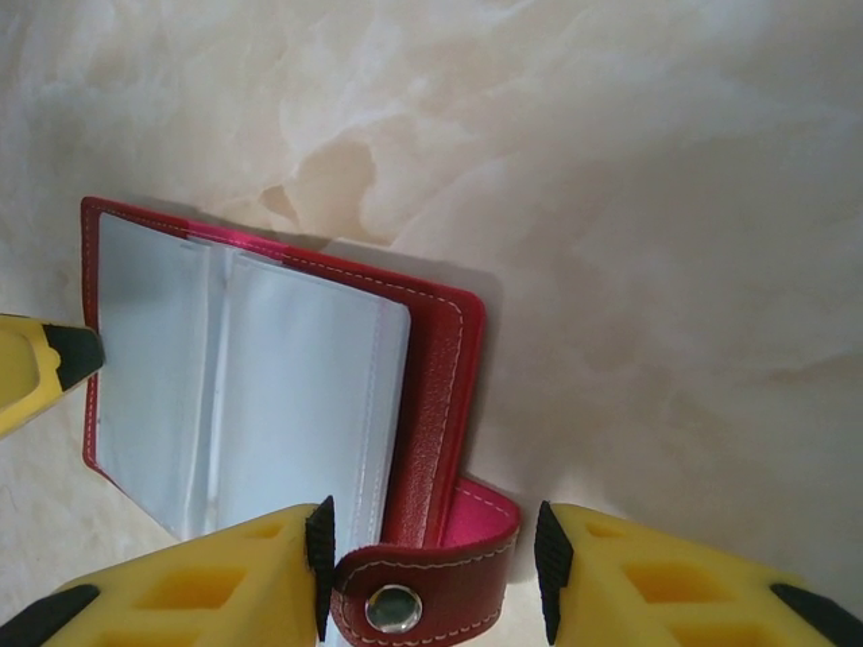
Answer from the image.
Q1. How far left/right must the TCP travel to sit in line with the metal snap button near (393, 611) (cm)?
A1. 0.7 cm left

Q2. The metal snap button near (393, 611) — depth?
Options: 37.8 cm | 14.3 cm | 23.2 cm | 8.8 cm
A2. 8.8 cm

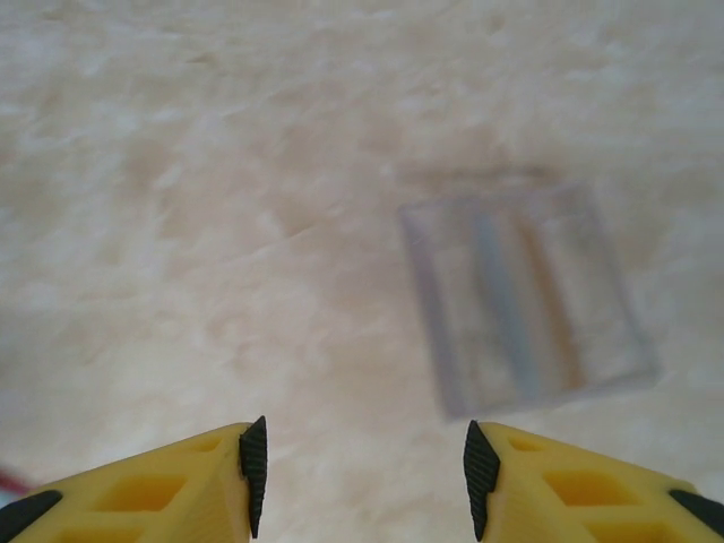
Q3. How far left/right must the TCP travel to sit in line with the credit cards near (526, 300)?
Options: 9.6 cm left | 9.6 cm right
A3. 9.6 cm right

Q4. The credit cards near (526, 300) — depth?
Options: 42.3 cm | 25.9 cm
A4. 25.9 cm

